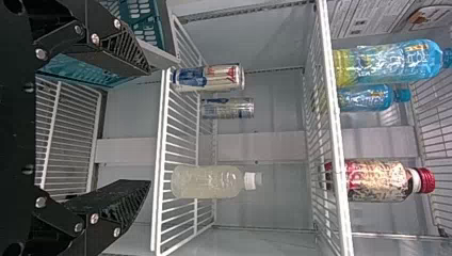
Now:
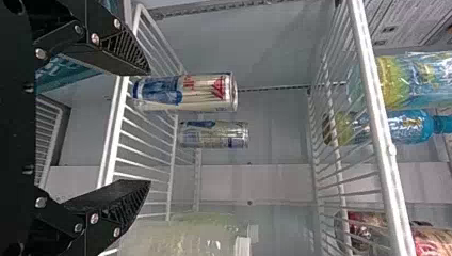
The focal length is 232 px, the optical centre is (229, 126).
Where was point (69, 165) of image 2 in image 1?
[111, 138]
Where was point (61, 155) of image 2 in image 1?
[103, 130]
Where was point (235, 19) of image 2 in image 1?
[241, 21]
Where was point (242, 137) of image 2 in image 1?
[249, 109]
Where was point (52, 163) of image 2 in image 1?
[98, 136]
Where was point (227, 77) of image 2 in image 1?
[237, 66]
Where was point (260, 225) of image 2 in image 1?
[264, 176]
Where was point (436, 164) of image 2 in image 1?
[404, 127]
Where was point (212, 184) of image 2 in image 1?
[227, 148]
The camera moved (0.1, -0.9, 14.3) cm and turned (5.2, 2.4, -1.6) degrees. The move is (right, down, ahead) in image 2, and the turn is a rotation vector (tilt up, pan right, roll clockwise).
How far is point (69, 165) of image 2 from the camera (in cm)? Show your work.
In image 1: (111, 138)
Lens distortion: small
Corrected for the turn = (111, 138) rotated by (-5.2, -2.4, 1.6) degrees = (97, 156)
Shift in x = 97 − 69 = 28 px
Pixels from centre = 97 − 229 = -132 px
Depth = (focal length × move right − pixels from centre × move ahead) / shift = (232 × 0.1 − (-132) × 14.3) / 28 = (23.2 − (-1887.6)) / 28 = 1910.8 / 28 = 68.2 cm
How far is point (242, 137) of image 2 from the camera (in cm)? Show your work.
In image 1: (249, 109)
Lens distortion: small
Corrected for the turn = (249, 109) rotated by (-5.2, -2.4, 1.6) degrees = (239, 131)
Shift in y = 131 − 137 = -6 px, too small to triangulate
Depth by eye ≈ 42.8 cm
